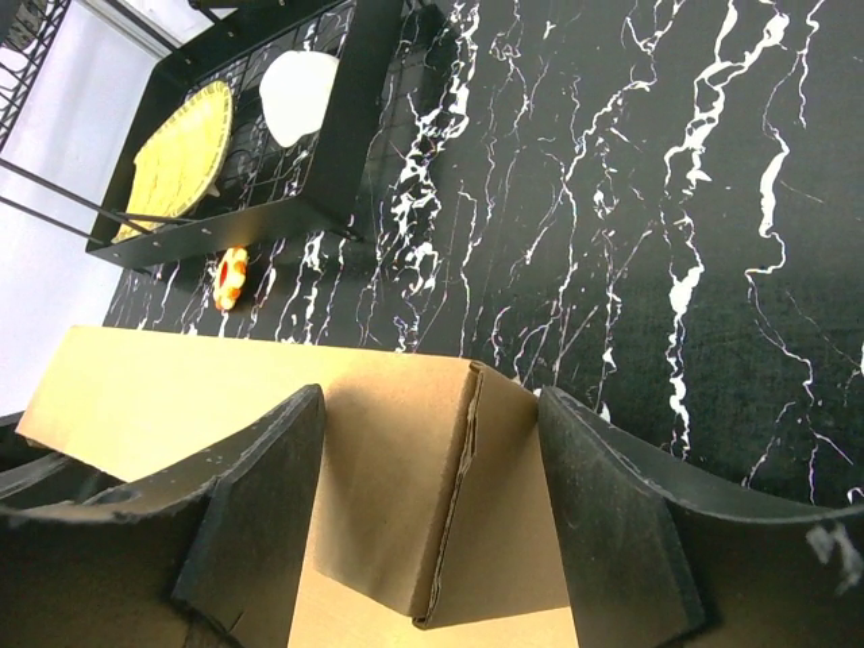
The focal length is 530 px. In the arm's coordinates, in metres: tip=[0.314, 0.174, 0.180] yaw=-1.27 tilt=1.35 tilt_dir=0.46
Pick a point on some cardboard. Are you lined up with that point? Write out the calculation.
Cardboard: at (434, 523)
Where the gripper would land, going straight down: (431, 398)
Error right in the picture: about 0.009 m
Error up in the picture: about -0.034 m
Picture right, in the arm's axes = (cos(yaw), sin(yaw)) = (cos(-1.27), sin(-1.27)) = (0.296, -0.955)
Picture up, in the arm's axes = (-sin(yaw), cos(yaw)) = (0.955, 0.296)
Move = error right * picture right + error up * picture up = 0.009 * (0.296, -0.955) + (-0.034) * (0.955, 0.296) = (-0.030, -0.019) m
Goal = tip + move = (0.314, 0.174) + (-0.030, -0.019) = (0.284, 0.155) m
Distance to move = sqrt((-0.030)^2 + (-0.019)^2) = 0.036 m
Lined up (within 0.02 m)? 0.036 >= 0.02, so no
